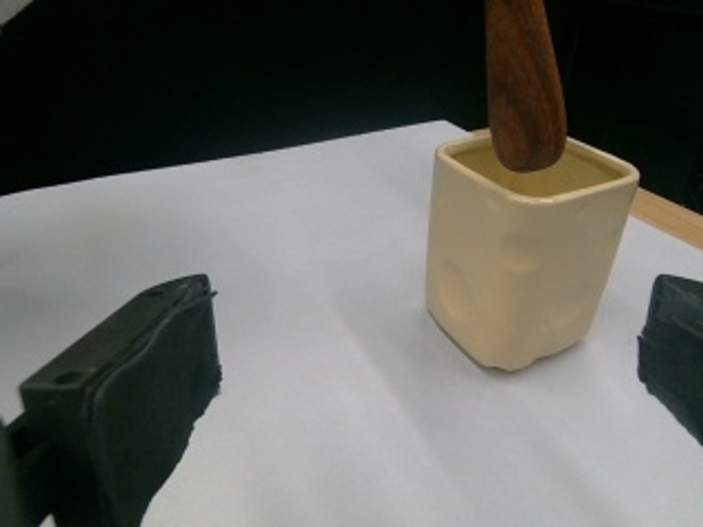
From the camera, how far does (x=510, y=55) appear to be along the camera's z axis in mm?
178

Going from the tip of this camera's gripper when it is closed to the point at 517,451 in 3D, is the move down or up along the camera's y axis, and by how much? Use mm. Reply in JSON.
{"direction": "down", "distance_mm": 83}

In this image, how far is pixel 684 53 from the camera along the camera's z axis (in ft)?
3.934

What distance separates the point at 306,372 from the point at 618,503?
164 millimetres

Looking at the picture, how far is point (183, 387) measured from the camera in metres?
0.079

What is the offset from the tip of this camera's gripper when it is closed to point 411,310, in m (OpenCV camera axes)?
(0.022, 0.024, 0.199)

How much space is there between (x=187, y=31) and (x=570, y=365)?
0.723 metres

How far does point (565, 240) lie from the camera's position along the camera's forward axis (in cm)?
21.0

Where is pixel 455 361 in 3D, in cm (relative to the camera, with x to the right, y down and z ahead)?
(6.0, 5.6, 27.2)

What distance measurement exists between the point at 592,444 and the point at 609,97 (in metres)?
1.375

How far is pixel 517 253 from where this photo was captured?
21.2cm

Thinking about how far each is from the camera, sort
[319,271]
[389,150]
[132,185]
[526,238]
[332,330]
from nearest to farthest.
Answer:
[526,238]
[332,330]
[319,271]
[132,185]
[389,150]

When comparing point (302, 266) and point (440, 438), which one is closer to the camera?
point (440, 438)

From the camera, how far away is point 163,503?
0.212 metres

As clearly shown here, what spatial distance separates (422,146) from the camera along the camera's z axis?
1.815 feet

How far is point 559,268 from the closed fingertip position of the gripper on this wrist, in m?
0.134

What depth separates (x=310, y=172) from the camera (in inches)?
19.56

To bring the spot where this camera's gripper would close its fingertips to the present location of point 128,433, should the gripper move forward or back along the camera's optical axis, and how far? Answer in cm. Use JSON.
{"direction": "back", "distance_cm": 4.5}

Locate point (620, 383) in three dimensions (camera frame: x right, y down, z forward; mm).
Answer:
(148, 66, 252)

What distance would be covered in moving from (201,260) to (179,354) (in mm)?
304

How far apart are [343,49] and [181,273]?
613 millimetres

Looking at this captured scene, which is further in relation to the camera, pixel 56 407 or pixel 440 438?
pixel 440 438

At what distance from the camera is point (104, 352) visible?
6.7cm

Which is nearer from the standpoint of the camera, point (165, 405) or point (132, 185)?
point (165, 405)

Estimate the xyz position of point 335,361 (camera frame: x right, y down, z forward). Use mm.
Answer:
(-9, 56, 277)

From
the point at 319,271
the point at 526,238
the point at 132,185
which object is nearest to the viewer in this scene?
the point at 526,238

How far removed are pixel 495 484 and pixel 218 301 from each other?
0.677 ft
